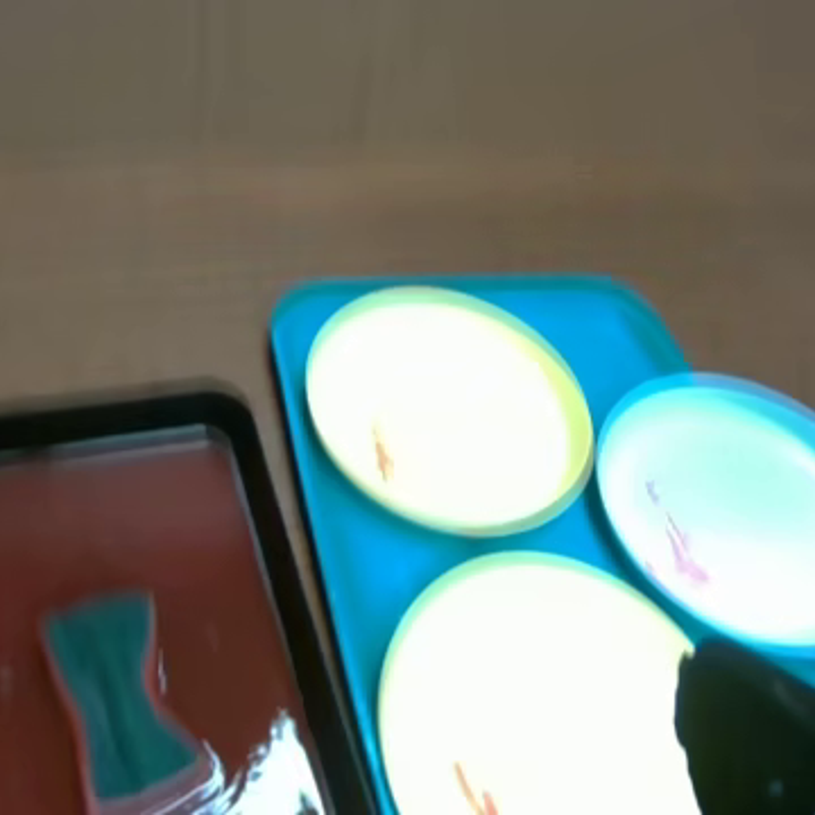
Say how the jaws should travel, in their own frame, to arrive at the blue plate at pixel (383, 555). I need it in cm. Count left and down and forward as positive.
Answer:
(-3.3, 18.4, 26.5)
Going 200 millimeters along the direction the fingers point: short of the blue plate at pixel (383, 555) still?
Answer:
Yes
